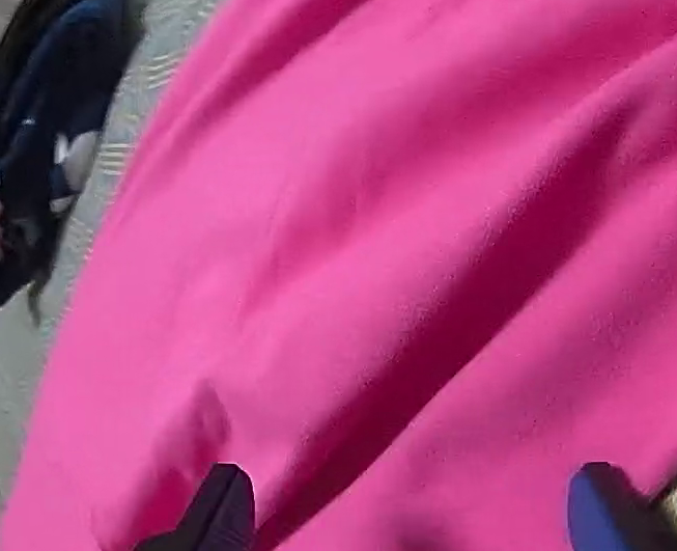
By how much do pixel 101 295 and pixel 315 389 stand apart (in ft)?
0.909

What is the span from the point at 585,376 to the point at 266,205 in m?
0.130

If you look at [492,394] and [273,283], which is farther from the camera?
[273,283]

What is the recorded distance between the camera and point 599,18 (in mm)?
117

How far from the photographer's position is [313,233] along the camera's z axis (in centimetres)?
18.5

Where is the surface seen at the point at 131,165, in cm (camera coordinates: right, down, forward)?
(-12.6, -6.6, 37.1)

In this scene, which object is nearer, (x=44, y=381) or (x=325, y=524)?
(x=325, y=524)

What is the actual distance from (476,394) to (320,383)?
34mm

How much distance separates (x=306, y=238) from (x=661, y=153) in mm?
107

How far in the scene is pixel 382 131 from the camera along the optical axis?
16.3cm

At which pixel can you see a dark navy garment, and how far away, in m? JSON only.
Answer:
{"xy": [34, 132], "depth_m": 0.485}

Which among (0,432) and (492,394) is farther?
(0,432)

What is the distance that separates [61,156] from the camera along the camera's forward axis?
500mm

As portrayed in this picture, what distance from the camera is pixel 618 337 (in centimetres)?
10.6

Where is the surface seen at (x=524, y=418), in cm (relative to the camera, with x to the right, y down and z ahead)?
(3.6, 2.8, 11.9)

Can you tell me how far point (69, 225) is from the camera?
51.8 centimetres

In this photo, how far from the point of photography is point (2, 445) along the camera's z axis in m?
0.631

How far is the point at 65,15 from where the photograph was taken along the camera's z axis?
1.506ft
